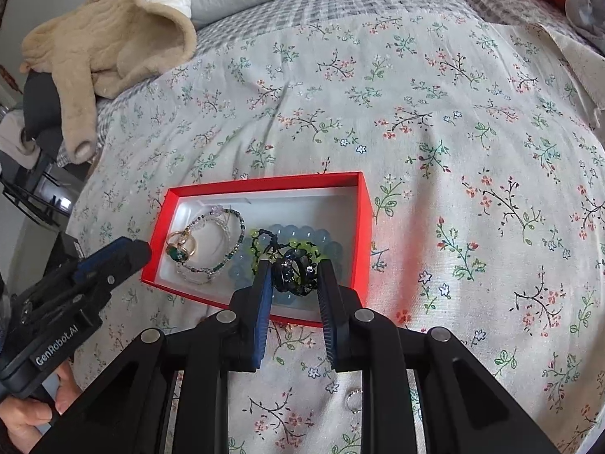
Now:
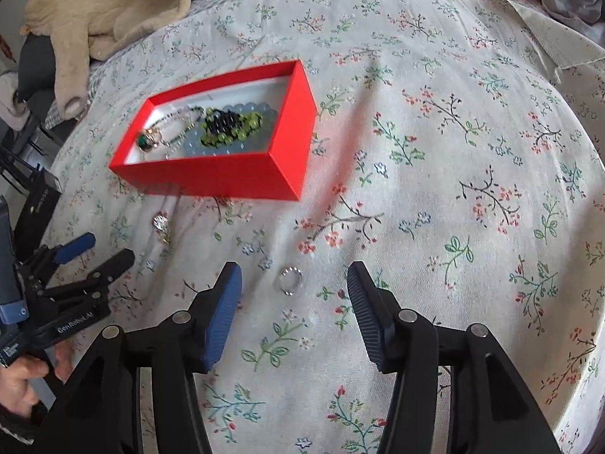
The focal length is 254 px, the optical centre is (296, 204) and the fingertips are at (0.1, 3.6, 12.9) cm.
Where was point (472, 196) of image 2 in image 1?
[523, 306]
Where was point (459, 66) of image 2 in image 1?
[512, 131]
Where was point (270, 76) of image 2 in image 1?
[324, 186]
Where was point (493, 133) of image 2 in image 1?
[547, 223]
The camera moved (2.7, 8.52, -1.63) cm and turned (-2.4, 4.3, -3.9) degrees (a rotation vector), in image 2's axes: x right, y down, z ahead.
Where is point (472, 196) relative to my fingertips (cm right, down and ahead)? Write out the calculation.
Match in image 1: (523, 306)
Lens distortion: too large to triangulate
Depth by eye ≈ 14.8 cm
Right of the camera ≈ 12.4 cm
Down from the camera ≈ -0.5 cm
From the fingertips = (right, down, depth) - fingertips = (12.4, -0.5, 14.8) - (0.1, 3.6, 12.9) = (12.3, -4.1, 1.9) cm
Between the fingers? no
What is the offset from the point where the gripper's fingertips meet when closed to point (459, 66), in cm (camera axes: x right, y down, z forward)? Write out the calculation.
Match in image 1: (512, 131)
Lens distortion: too large to triangulate
Depth by eye ≈ 20.2 cm
Right of the camera ≈ 17.6 cm
Down from the camera ≈ -15.0 cm
From the fingertips = (right, down, depth) - fingertips = (17.6, -15.0, 20.2) - (0.1, 3.6, 12.9) = (17.5, -18.6, 7.3) cm
Between the fingers? no
